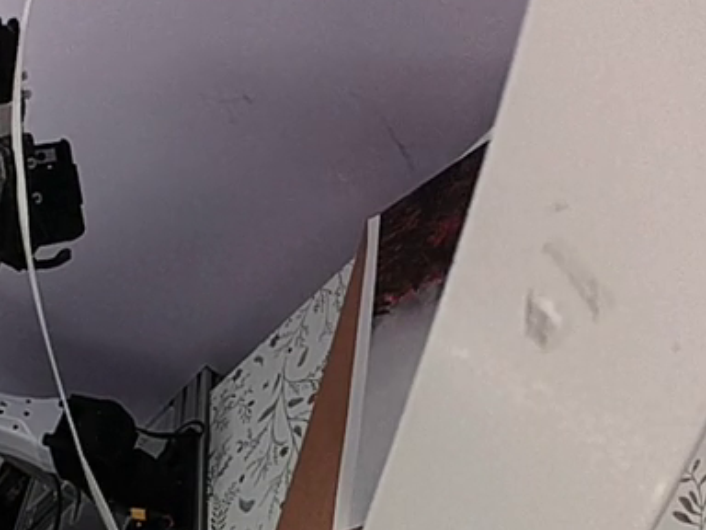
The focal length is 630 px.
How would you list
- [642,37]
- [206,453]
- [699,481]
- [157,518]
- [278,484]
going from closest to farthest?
[642,37], [699,481], [278,484], [157,518], [206,453]

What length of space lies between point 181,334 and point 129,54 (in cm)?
35.6

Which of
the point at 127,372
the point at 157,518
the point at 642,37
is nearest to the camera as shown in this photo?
the point at 642,37

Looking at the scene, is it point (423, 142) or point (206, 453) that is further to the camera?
point (423, 142)

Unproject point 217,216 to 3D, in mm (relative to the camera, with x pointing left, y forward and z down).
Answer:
(158, 723, -58)

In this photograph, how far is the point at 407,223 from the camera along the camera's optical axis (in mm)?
659

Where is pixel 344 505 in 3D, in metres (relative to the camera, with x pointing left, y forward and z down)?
(0.004, 0.435, 0.174)

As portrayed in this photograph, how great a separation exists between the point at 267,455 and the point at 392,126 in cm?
39.2

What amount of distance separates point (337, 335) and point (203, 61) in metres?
0.329

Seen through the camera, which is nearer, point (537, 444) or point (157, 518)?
point (537, 444)

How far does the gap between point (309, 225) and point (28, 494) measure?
0.837m

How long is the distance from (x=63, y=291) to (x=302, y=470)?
1.377ft

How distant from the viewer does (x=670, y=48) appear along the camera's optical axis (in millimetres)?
47

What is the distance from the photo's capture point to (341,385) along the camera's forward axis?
0.549m

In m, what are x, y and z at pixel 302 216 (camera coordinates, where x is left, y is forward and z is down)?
(0.059, 0.740, -0.058)

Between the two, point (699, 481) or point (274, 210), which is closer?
point (699, 481)

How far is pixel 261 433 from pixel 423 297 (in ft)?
0.680

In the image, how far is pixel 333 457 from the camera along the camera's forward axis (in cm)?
48.2

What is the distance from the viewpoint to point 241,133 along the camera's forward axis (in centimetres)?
69.0

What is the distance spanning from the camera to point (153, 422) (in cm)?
81.0

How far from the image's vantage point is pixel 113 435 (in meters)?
0.548

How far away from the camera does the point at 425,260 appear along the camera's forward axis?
58.5 cm

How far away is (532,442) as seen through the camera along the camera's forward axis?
0.185 feet
